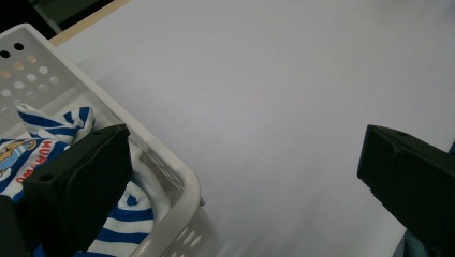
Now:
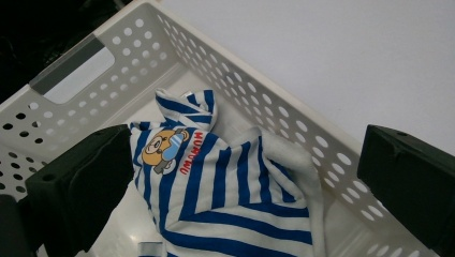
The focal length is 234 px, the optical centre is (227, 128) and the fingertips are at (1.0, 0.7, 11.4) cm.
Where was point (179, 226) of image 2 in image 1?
out of view
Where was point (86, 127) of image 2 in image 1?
out of view
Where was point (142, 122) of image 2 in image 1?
[2, 139]
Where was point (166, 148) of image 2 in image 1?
[6, 157]
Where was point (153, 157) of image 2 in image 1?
out of view
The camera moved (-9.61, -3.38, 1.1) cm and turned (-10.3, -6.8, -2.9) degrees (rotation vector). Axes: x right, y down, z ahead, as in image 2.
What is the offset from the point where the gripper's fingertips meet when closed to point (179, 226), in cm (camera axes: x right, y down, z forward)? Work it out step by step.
Match in image 1: out of view, so can't triangulate
Depth ~ 15.9 cm
Right of the camera = (x - centre x) * depth / focal length = (179 - 227) * 15.9 / 234 = -3.3 cm
Down from the camera = (y - centre y) * depth / focal length = (226 - 128) * 15.9 / 234 = 6.7 cm
Offset = (right, down, depth) - fingertips = (-3.3, 6.7, 15.9) - (1.0, 0.7, 11.4) = (-4.3, 6.0, 4.5) cm
Between the fingers? no
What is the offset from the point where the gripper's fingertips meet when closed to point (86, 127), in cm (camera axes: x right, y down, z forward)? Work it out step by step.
Match in image 1: out of view, so can't triangulate
Depth ~ 27.2 cm
Right of the camera ~ -16.6 cm
Down from the camera ~ -0.1 cm
Offset = (right, down, depth) - fingertips = (-16.6, -0.1, 27.2) - (1.0, 0.7, 11.4) = (-17.6, -0.8, 15.8) cm
Between the fingers? no
